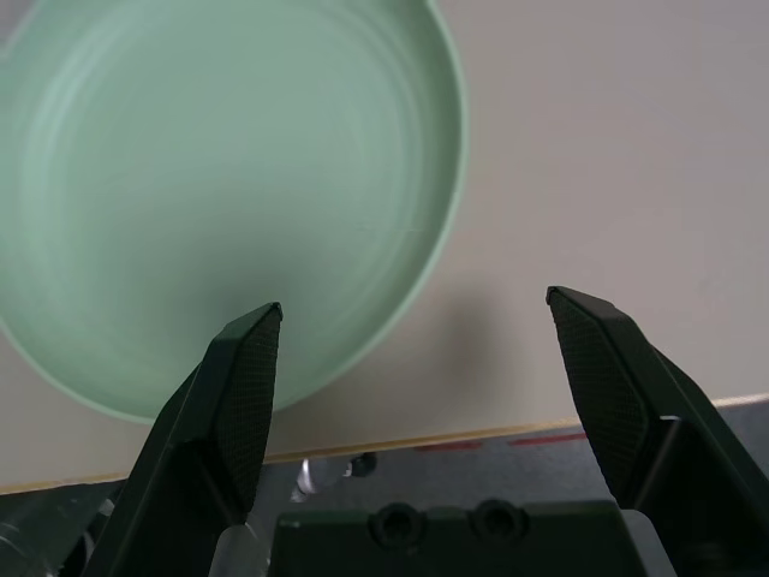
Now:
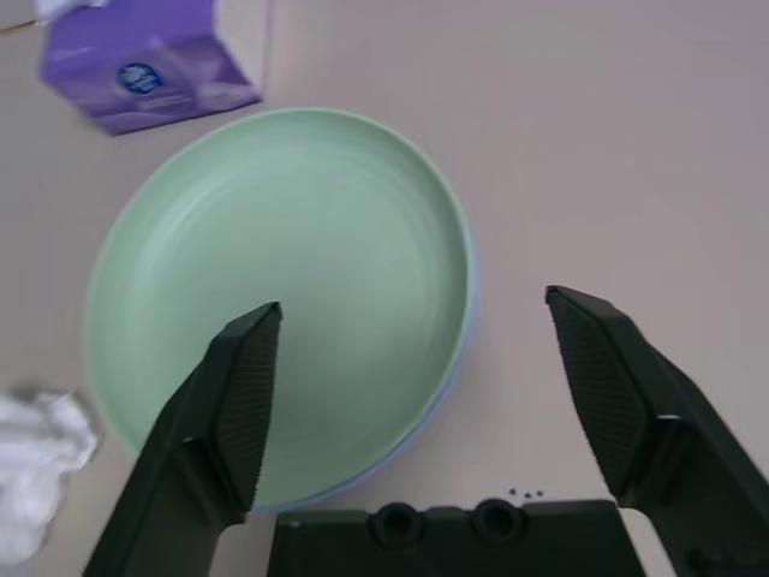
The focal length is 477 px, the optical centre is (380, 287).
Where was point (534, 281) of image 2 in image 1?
out of view
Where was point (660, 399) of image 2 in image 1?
on the gripper
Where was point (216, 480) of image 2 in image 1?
on the gripper
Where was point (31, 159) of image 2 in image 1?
out of view
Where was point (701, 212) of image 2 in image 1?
out of view
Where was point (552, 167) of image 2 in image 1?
out of view
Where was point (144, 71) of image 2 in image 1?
out of view
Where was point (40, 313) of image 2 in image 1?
out of view
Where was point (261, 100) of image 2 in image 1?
out of view
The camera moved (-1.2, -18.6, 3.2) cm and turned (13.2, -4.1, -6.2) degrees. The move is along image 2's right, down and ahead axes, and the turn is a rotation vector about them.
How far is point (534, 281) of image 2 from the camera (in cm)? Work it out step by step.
Match in image 1: out of view, so can't triangulate
Estimated depth ≈ 23.6 cm
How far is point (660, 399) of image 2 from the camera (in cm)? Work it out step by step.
Match in image 1: it moves with the camera, so can't triangulate
Estimated depth ≈ 7.7 cm
